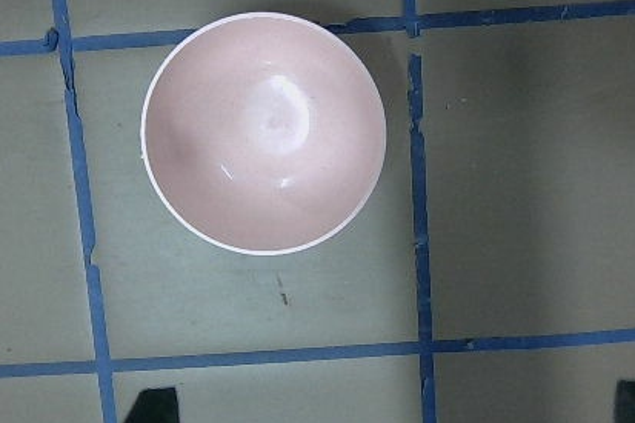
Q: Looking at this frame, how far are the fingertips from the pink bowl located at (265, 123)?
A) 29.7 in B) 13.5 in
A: B
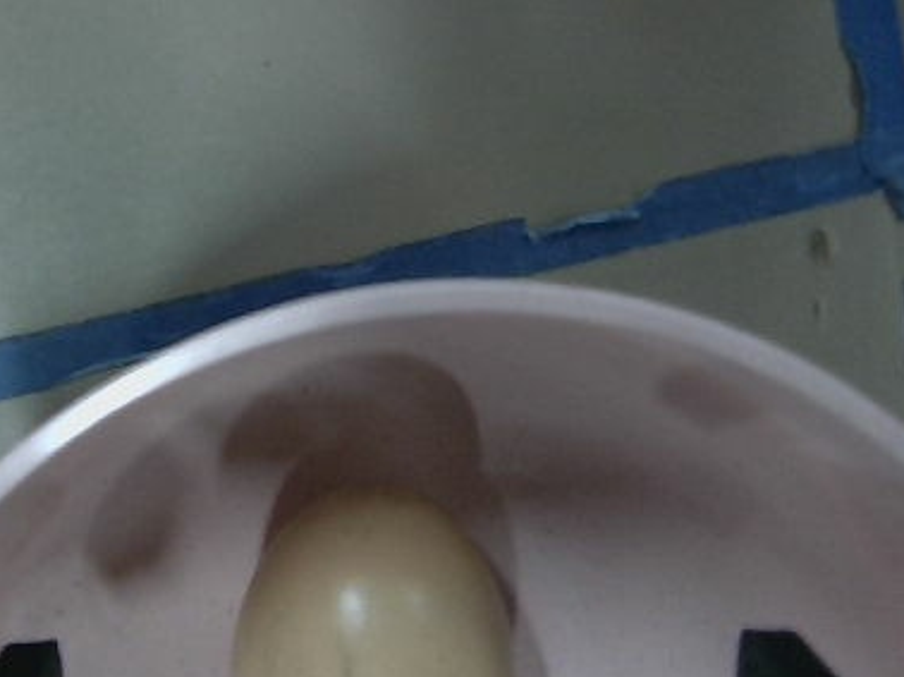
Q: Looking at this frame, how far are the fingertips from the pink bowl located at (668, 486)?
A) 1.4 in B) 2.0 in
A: B
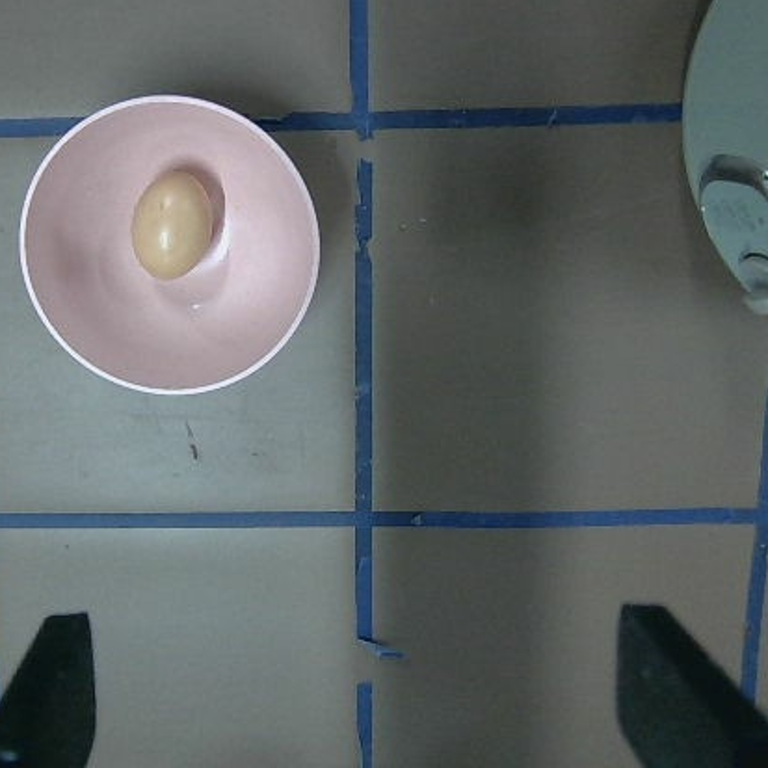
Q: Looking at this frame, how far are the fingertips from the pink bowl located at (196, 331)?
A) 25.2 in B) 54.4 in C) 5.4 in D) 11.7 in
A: D
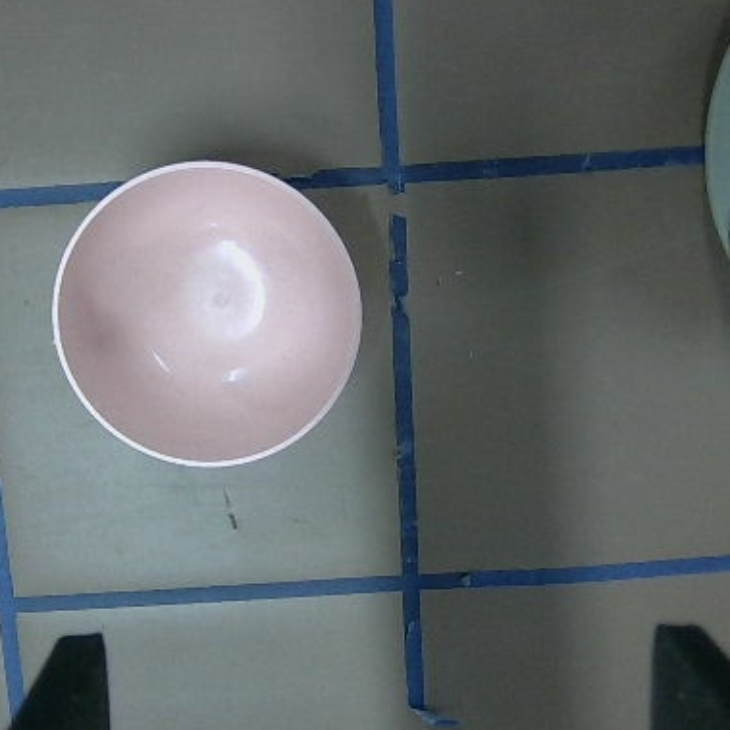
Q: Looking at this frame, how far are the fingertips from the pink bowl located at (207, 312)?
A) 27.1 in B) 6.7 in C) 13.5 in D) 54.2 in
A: C
